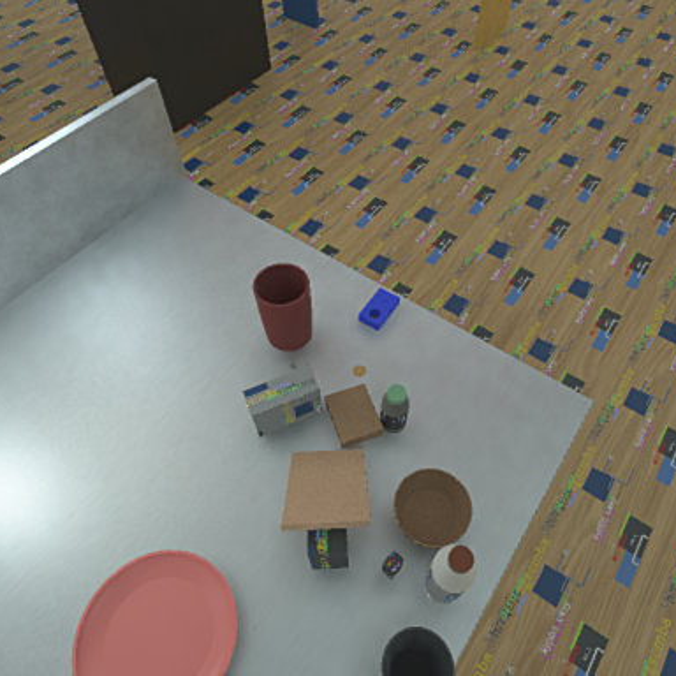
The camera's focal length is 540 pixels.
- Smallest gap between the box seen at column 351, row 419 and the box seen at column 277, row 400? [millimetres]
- Approximately 10 mm.
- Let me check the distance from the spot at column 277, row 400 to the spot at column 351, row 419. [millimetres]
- Approximately 129 mm.
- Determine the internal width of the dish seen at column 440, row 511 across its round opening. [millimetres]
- Approximately 111 mm.
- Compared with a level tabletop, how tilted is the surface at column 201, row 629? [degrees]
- Approximately 0°.
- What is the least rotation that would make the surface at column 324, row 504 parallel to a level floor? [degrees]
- Approximately 39°.
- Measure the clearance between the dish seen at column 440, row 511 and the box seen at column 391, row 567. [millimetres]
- Approximately 29 mm.
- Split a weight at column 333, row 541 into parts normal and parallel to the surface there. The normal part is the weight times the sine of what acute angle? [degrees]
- Approximately 90°.
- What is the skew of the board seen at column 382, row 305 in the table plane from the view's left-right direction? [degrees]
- Approximately 56°.
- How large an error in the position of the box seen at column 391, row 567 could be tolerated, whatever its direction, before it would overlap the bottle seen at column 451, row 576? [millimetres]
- Approximately 35 mm.
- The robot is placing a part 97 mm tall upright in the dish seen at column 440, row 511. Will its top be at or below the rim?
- Nope.
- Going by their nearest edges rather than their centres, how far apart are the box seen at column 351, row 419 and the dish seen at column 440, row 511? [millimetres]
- Approximately 94 mm.
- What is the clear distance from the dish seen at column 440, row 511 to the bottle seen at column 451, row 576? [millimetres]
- Approximately 12 mm.
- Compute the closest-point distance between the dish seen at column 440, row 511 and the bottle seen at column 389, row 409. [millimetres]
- Approximately 86 mm.
